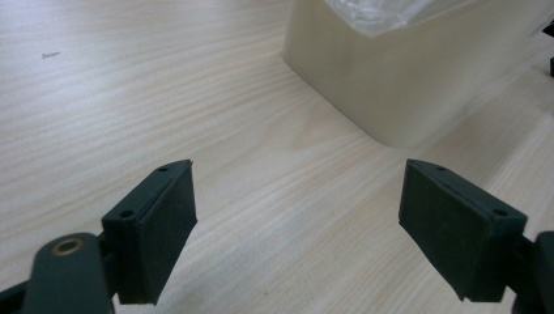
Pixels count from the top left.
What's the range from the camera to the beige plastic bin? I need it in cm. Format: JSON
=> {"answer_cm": 17.2}
